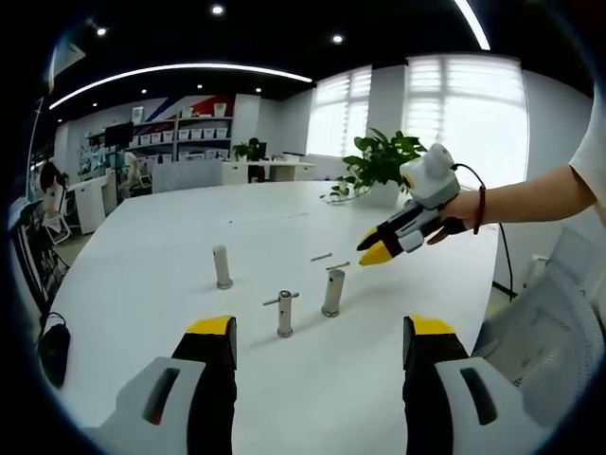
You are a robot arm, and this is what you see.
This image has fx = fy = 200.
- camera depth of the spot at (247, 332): 8.2 inches
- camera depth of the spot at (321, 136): 148.8 inches
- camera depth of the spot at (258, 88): 164.4 inches
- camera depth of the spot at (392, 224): 11.6 inches
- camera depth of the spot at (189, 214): 21.5 inches
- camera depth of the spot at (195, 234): 16.8 inches
